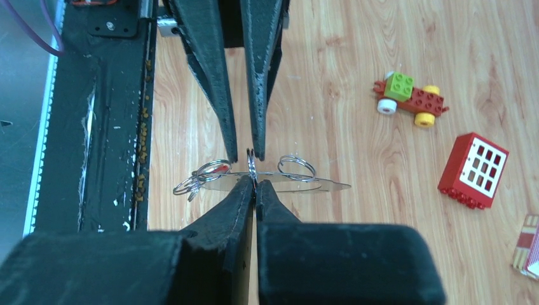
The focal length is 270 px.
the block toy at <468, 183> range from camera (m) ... 0.392
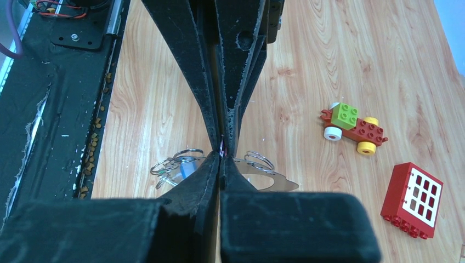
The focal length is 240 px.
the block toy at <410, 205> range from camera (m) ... 0.353
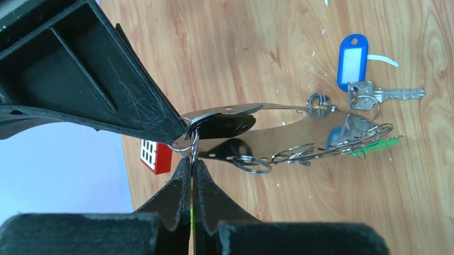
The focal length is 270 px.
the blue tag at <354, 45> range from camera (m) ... 0.227
